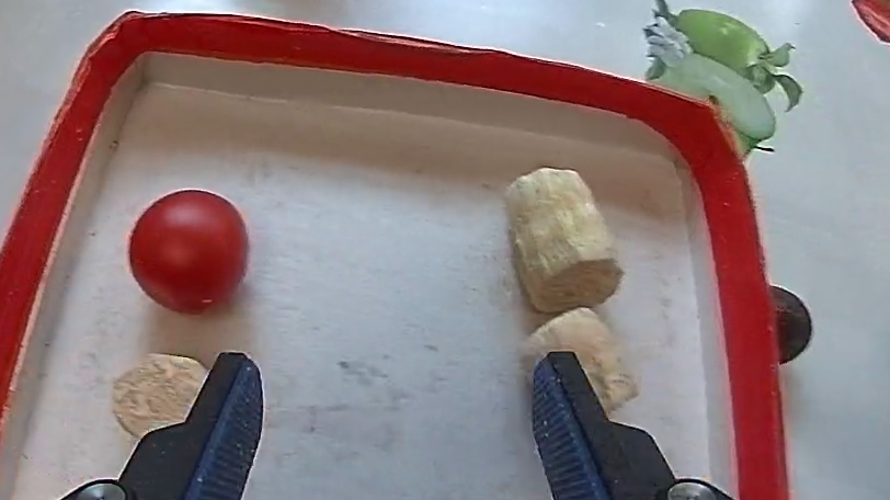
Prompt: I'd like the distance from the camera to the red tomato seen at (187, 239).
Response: 16.5 cm.

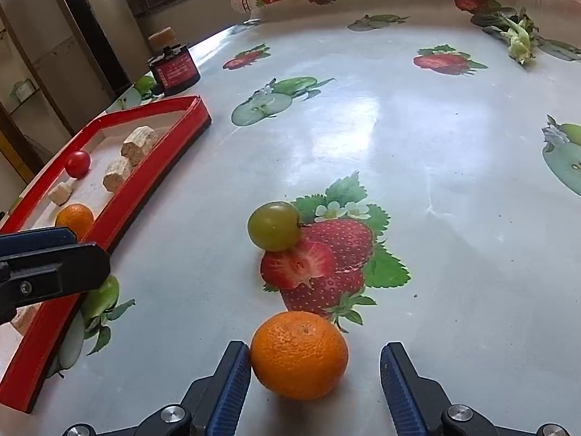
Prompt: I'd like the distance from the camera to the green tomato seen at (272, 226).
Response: 16.2 cm.

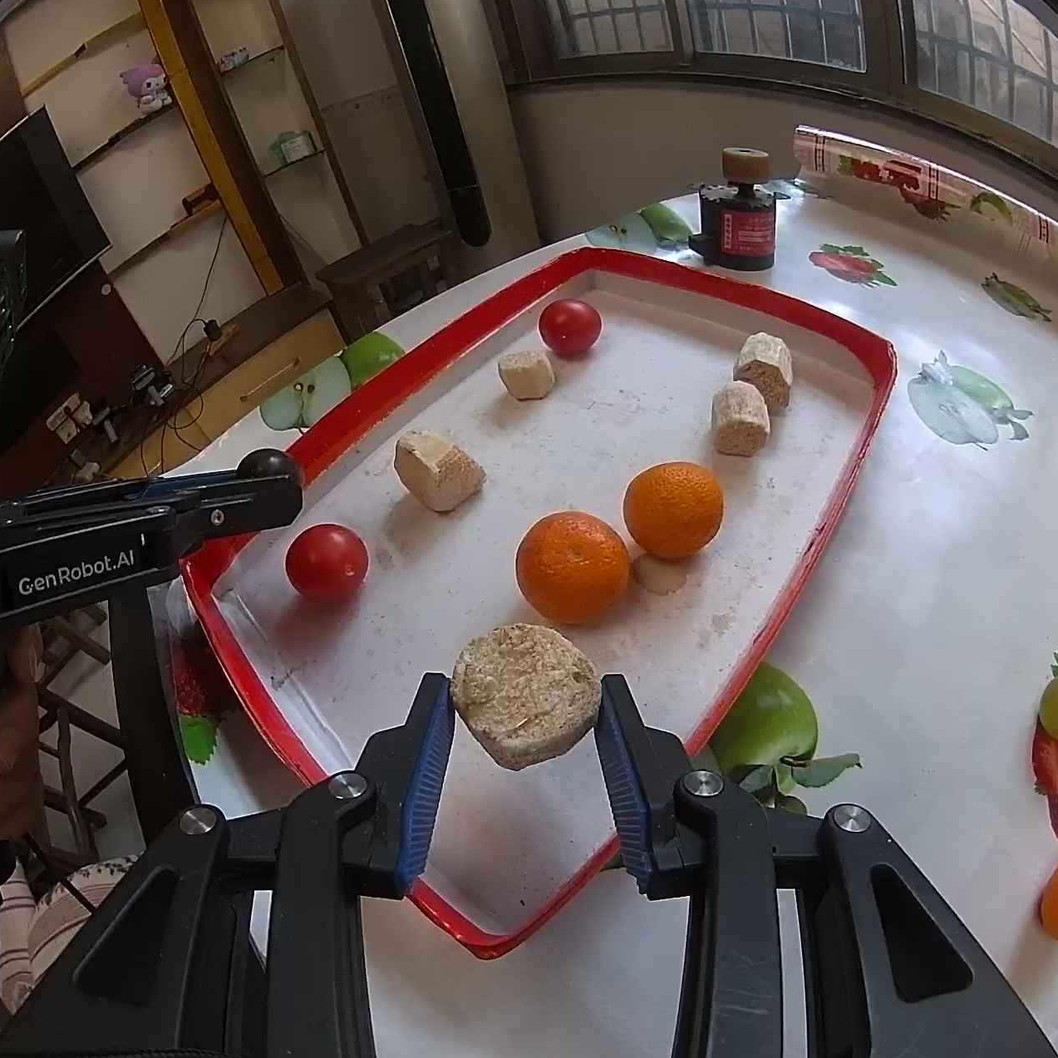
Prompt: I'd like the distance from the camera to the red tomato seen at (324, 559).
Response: 17.9 cm.

